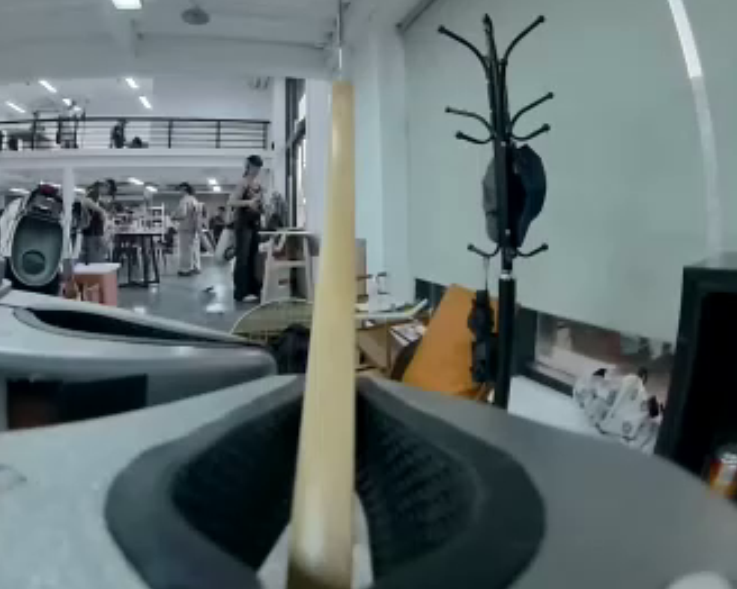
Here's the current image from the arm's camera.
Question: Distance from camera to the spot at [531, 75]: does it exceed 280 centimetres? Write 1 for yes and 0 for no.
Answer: 0

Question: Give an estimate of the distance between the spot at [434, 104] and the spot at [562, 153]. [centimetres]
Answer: 102.4

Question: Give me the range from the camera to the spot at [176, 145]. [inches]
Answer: 131.8

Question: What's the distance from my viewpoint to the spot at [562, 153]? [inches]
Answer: 45.9

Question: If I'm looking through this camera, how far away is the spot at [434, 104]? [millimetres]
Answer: 1884

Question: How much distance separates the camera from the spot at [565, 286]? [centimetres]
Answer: 127.8

